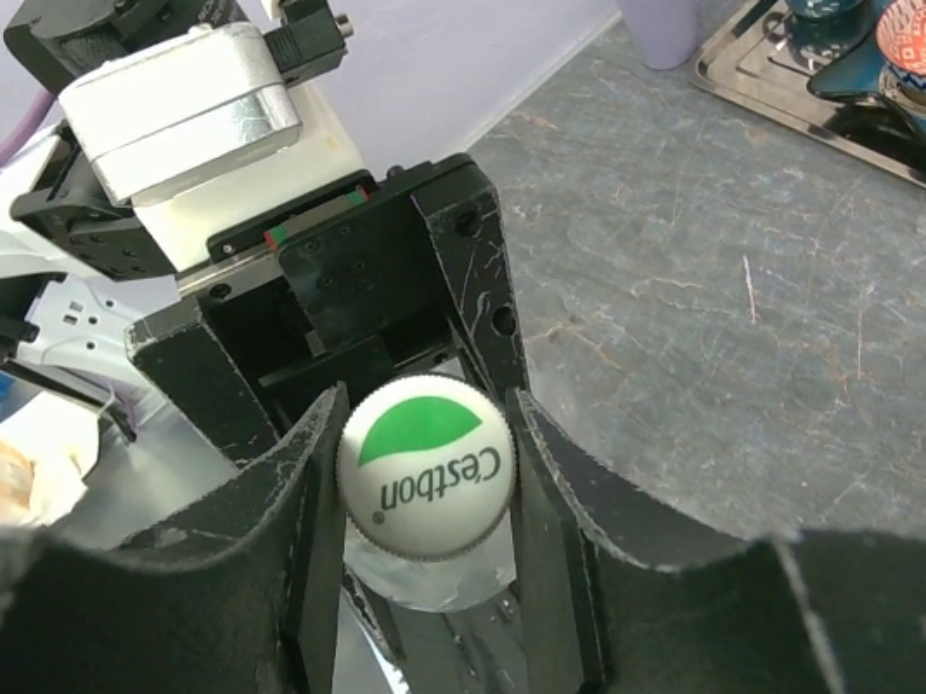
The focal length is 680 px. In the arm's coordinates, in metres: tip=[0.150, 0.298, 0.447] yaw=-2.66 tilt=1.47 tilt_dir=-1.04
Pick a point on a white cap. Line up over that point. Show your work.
White cap: pixel (426, 447)
Spot straight below the gripper: (709, 647)
Gap right in the picture ≈ 0.009 m (measured parallel to the ground, though from here the point appears left of the landing spot)
Gap up in the picture ≈ -0.019 m (measured parallel to the ground, though from here the point appears above the landing spot)
Picture right, in the arm's axes = (cos(yaw), sin(yaw)) = (cos(-2.66), sin(-2.66)) = (-0.886, -0.463)
Picture up, in the arm's axes = (-sin(yaw), cos(yaw)) = (0.463, -0.886)
Move = gap right × picture right + gap up × picture up = 0.009 × (-0.886, -0.463) + (-0.019) × (0.463, -0.886) = (-0.017, 0.013) m
Goal = tip + move = (0.150, 0.298) + (-0.017, 0.013) = (0.133, 0.311) m
Length of the move = √((-0.017)² + 0.013²) = 0.021 m
Lined up to begin with (within 0.02 m)? 0.021 ≥ 0.02, so no
